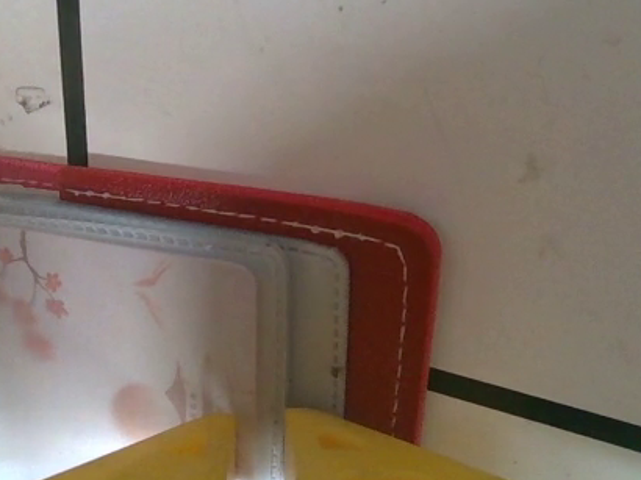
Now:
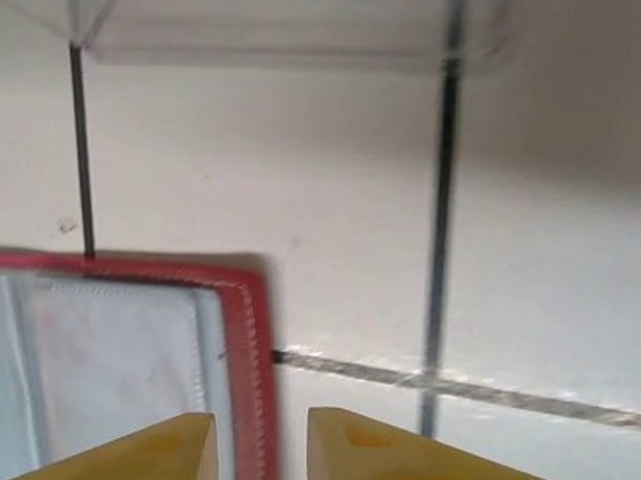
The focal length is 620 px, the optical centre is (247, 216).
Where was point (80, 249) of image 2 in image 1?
[59, 151]
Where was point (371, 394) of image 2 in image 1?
[634, 477]
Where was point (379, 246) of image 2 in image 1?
out of view
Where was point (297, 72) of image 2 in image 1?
out of view
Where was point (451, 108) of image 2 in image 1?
out of view
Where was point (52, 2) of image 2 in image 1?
out of view
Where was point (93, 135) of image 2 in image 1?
out of view
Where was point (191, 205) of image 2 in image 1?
[298, 70]
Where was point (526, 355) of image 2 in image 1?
out of view
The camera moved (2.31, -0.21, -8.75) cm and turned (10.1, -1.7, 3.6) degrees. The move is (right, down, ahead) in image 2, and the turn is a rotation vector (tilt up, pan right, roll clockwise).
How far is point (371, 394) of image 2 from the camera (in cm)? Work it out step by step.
Same point in image 1: (634, 477)
Lens distortion: small
Corrected for the turn = (634, 477) rotated by (-10.1, 1.7, -3.6) degrees = (720, 595)
Shift in x = 720 − 371 = 349 px
Pixels from centre = 720 − 247 = 473 px
Depth = (focal length × move right − pixels from centre × move ahead) ÷ shift = (620 × 2.31 − 473 × (-8.75)) ÷ 349 = (1432.2 − (-4138.75)) ÷ 349 = 5570.95 ÷ 349 = 16.0 cm
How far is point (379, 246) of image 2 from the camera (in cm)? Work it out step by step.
Same point in image 1: out of view, so can't triangulate
Depth by eye ≈ 14.9 cm
